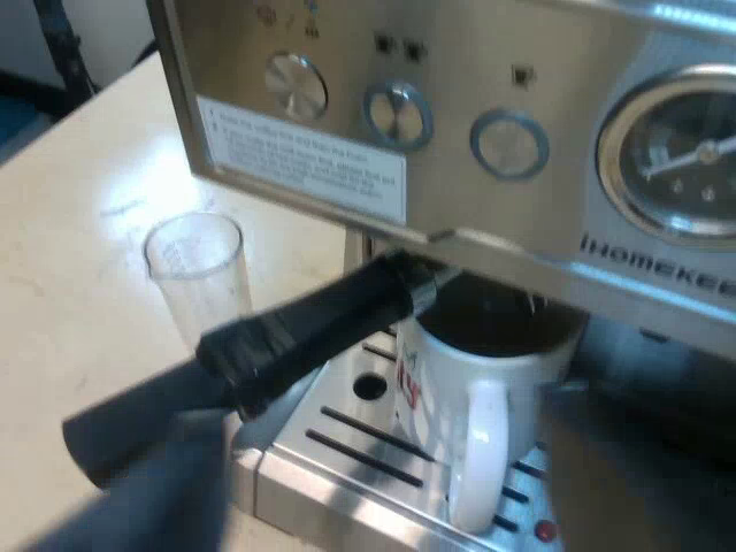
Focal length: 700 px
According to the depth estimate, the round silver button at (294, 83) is 7.5in from the camera.
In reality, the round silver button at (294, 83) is 0.8in wide.
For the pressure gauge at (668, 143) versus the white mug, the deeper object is the white mug.
